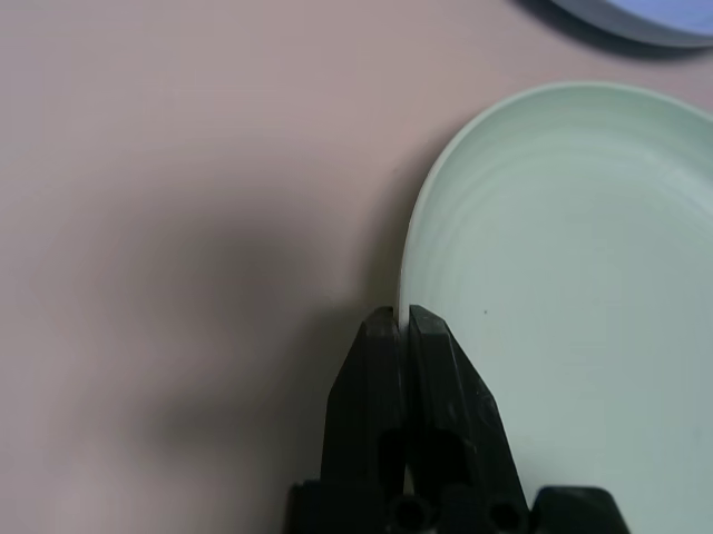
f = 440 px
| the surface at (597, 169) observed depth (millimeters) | 156 |
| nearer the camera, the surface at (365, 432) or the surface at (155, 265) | surface at (365, 432) |
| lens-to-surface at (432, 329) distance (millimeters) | 101 |
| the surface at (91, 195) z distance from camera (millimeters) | 132 |
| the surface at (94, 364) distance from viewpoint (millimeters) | 122 |
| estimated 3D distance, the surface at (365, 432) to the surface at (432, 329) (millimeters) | 34 |
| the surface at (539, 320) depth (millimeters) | 139 |
